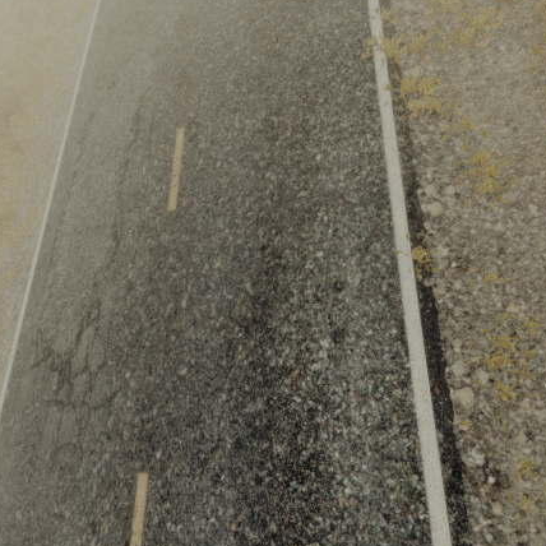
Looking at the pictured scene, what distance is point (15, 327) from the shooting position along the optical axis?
26.7 feet

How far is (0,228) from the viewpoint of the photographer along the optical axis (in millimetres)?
9693

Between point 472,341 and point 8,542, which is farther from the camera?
point 8,542

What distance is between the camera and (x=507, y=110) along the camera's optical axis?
5.30m

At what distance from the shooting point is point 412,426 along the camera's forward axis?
13.7 feet

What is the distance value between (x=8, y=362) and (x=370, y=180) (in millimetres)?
7265

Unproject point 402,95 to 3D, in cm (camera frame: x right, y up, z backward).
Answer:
(185, 252, -599)

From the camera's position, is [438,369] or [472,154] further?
[472,154]

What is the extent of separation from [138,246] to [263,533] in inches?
189

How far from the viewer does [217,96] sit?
7.63 m

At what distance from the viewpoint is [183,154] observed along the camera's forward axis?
7.43 m

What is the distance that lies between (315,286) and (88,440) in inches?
160

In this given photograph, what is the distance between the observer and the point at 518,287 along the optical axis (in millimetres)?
4421

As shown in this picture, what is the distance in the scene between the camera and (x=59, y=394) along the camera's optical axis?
659 centimetres

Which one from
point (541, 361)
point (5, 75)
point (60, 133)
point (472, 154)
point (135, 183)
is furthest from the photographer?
point (5, 75)

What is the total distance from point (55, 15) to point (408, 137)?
1299 centimetres

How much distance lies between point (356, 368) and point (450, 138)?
3305mm

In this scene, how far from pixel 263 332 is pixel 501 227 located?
3132 millimetres

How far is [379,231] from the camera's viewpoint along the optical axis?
524 cm

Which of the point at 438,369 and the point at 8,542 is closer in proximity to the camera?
the point at 438,369

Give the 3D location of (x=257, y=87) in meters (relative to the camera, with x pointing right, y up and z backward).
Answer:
(-0.27, 3.16, -7.26)

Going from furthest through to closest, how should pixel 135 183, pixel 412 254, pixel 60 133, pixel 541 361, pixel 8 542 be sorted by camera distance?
pixel 60 133
pixel 135 183
pixel 8 542
pixel 412 254
pixel 541 361

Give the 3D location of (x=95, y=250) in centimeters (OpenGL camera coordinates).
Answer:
(-326, 38, -758)
